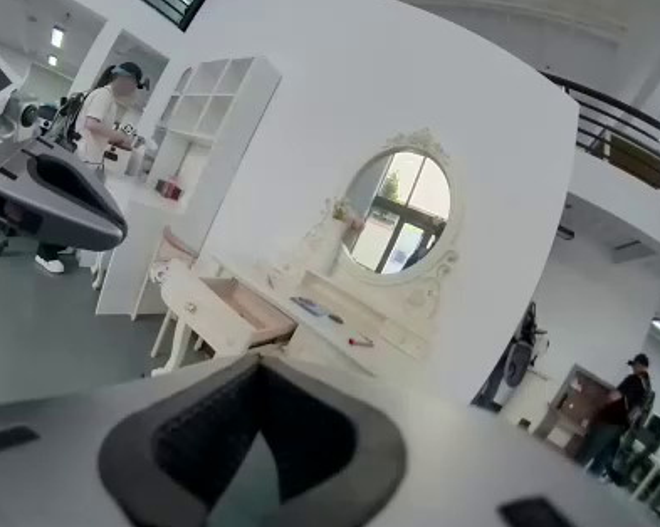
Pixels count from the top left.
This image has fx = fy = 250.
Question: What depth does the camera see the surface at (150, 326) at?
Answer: ~131.2 cm

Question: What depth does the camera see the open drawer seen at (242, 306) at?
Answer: ~92.3 cm

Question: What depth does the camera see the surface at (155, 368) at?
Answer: ~106.1 cm

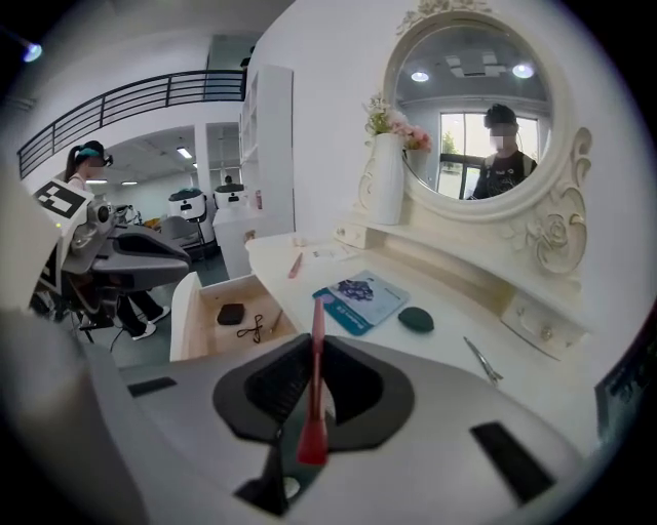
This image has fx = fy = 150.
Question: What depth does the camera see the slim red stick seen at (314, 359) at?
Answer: ~9.8 cm

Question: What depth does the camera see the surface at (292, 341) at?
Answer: ~9.6 cm

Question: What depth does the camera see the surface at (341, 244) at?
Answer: ~49.8 cm

